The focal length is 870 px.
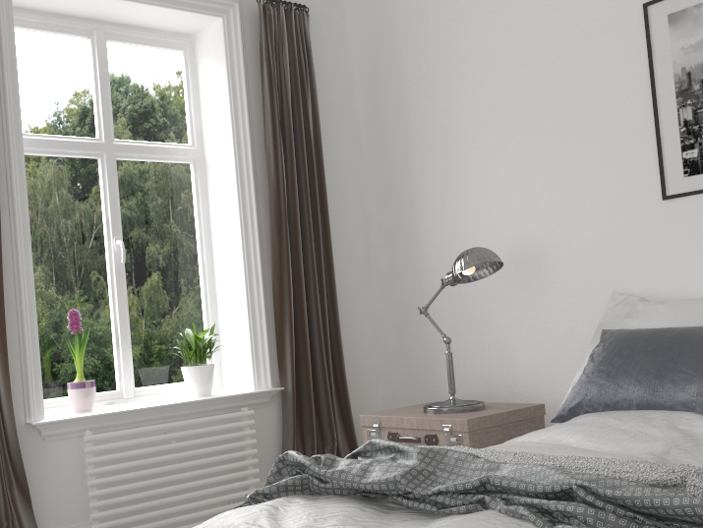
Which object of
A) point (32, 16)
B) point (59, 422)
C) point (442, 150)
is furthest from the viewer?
point (442, 150)

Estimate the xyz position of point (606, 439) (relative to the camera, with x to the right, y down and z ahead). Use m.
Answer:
(0.79, 0.55, 2.76)

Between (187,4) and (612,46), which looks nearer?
(612,46)

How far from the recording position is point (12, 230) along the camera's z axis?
143 inches

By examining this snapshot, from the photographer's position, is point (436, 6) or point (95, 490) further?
point (436, 6)

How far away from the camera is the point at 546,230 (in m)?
4.08

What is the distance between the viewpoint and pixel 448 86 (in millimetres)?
4502

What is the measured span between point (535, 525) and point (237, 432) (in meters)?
2.52

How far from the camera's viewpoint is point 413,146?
4697 mm

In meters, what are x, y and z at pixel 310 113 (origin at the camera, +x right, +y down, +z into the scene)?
(-0.22, -0.80, 4.70)

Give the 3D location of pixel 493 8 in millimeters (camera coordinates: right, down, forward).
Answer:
(675, -1223, 4286)

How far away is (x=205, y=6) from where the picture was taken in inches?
176

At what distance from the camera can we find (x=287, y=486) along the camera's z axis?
2353 mm

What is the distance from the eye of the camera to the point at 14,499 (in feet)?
11.1

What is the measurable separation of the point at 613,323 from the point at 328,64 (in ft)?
7.50

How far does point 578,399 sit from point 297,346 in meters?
1.71

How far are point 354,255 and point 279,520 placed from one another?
2.90 meters

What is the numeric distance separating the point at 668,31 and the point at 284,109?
1877 millimetres

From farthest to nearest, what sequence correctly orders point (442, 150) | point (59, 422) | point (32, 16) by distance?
point (442, 150)
point (32, 16)
point (59, 422)

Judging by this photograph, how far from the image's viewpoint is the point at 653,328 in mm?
3230

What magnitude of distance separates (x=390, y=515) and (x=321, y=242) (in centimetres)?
260

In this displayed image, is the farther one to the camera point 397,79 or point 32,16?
point 397,79

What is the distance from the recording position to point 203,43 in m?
4.69
